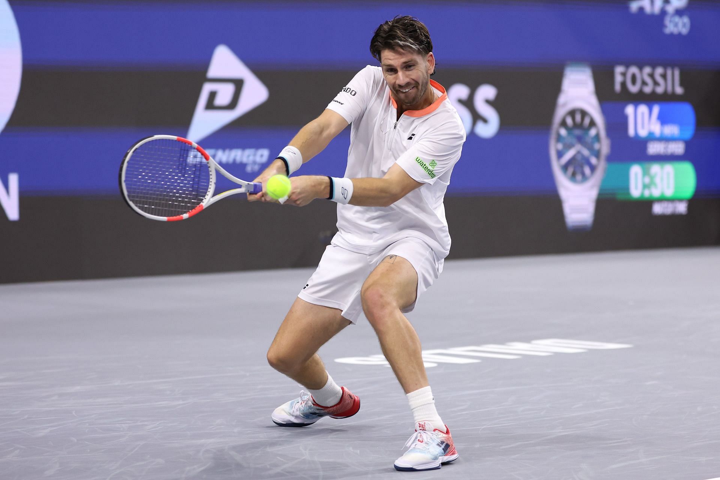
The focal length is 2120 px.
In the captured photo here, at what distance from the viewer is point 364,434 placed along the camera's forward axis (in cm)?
784

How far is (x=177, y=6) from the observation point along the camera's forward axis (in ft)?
66.1

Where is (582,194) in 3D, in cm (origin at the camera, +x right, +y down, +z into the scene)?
(260, -54, 2478)

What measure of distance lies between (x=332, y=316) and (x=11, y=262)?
11578 millimetres

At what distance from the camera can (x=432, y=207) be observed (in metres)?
7.80

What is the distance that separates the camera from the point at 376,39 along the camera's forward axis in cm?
748

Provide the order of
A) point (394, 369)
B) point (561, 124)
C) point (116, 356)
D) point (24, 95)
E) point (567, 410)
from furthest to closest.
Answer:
point (561, 124)
point (24, 95)
point (116, 356)
point (567, 410)
point (394, 369)

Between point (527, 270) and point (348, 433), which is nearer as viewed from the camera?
point (348, 433)

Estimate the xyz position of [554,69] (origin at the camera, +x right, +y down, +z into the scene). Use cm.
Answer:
(223, -195, 2437)

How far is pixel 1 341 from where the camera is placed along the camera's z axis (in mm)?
12602

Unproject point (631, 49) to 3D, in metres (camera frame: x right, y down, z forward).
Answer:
(3.25, -2.28, 25.36)

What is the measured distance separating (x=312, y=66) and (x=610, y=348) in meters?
10.1

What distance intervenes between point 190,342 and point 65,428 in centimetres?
446

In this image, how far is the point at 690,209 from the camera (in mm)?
26484

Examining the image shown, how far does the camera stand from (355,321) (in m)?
7.91

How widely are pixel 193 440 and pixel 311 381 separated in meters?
0.57

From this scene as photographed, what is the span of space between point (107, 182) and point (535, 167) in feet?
20.7

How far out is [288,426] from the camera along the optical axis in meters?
8.20

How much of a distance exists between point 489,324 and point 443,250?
589 centimetres

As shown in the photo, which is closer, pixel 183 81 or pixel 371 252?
pixel 371 252

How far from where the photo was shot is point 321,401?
809cm

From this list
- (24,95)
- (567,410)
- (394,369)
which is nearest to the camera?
(394,369)
